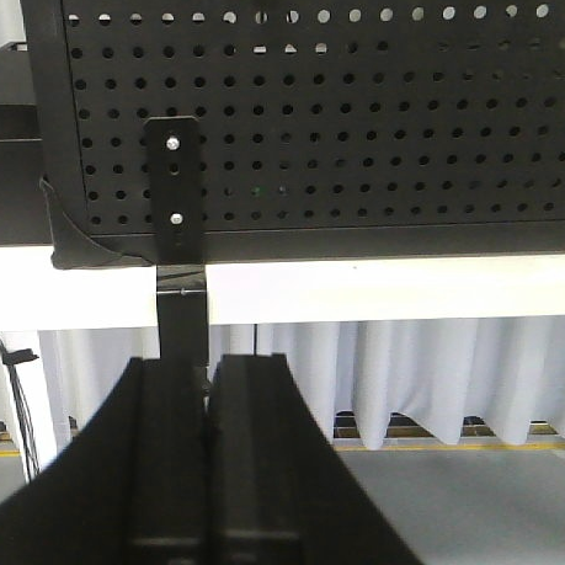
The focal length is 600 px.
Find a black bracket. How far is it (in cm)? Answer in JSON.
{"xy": [172, 137], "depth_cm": 33.5}
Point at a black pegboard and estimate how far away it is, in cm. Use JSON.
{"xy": [358, 102], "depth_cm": 33.1}
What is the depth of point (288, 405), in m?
0.094
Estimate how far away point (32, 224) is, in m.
0.398
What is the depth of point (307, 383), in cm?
129.3
